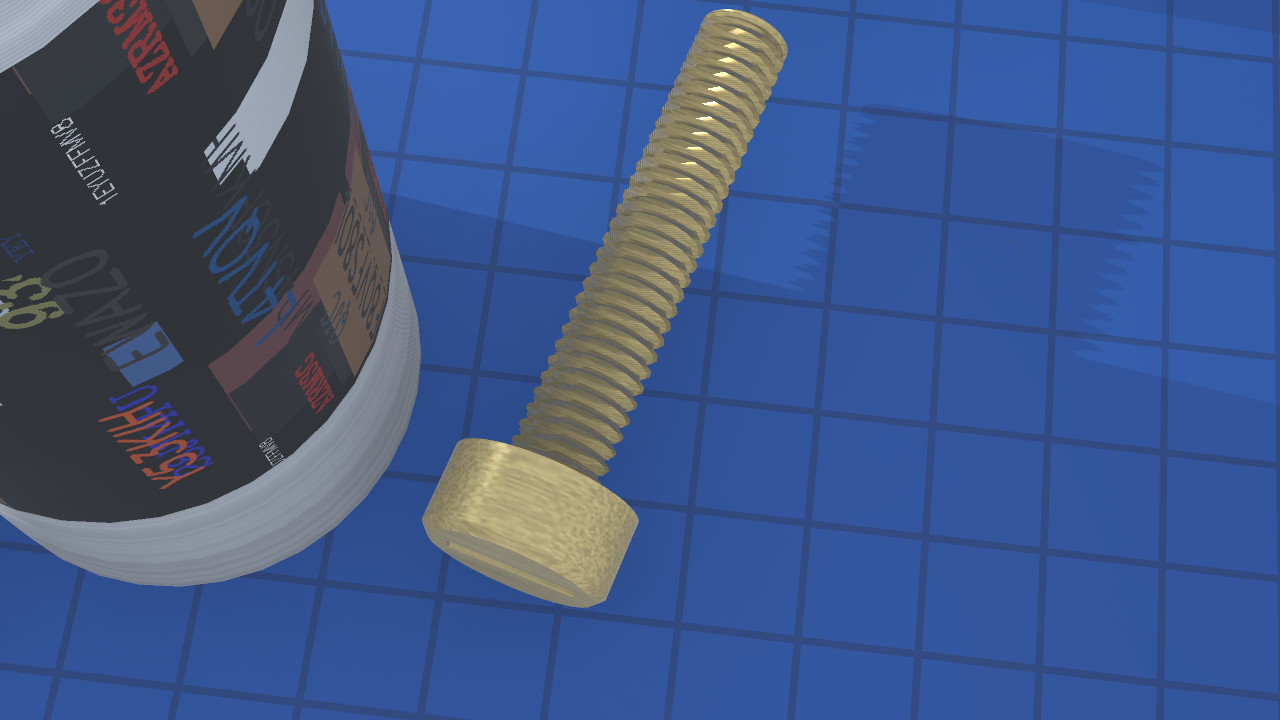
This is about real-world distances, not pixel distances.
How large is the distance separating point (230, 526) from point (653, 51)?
0.116 meters

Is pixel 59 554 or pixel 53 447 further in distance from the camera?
pixel 59 554

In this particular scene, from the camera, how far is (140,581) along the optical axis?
0.271 metres

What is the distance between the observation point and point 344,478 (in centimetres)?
26.4

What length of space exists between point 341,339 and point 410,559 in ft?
0.190

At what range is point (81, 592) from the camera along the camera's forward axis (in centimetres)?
27.3

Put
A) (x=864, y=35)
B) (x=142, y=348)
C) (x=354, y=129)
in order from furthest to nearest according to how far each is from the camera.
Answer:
1. (x=864, y=35)
2. (x=354, y=129)
3. (x=142, y=348)

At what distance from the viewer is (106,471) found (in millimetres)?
215

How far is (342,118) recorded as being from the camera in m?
0.206

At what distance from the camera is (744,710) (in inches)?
10.54

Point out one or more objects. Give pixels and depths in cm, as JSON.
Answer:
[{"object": "bolt", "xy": [609, 341], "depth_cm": 26.7}]

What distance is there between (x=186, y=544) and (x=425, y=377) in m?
0.052

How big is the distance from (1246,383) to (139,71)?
0.202 m

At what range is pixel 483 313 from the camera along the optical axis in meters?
0.290

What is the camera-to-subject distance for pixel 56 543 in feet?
0.840

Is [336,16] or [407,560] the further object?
[336,16]

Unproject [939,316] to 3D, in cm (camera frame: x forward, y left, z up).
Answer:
(29.1, -5.1, 0.7)

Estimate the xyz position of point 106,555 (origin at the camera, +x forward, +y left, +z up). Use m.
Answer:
(0.255, 0.079, -0.029)
